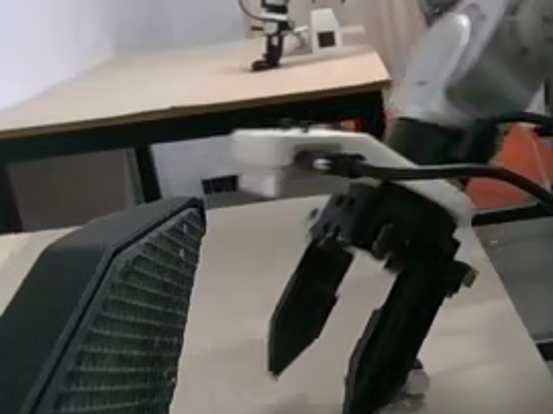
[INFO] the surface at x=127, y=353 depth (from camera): 8cm
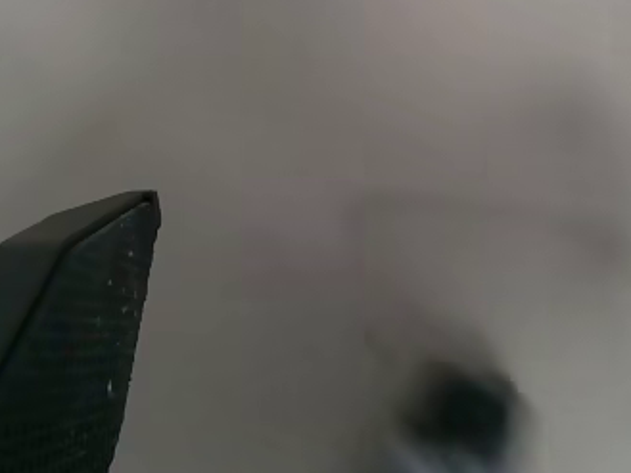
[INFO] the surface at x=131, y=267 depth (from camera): 9cm
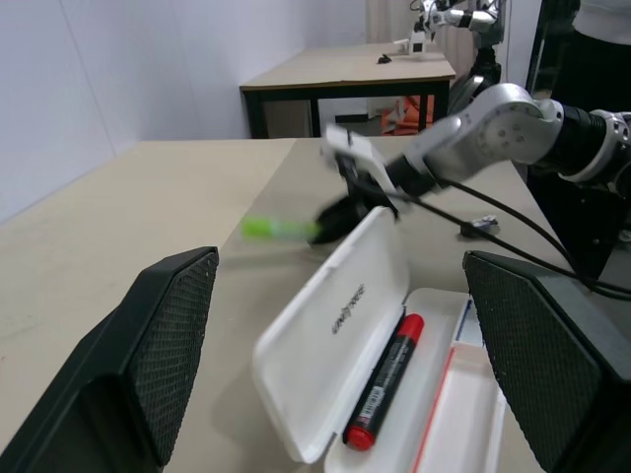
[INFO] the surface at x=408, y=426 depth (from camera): 25cm
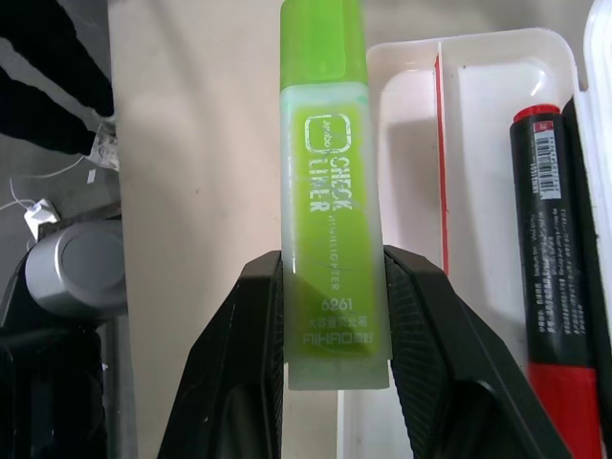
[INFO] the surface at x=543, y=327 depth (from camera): 13cm
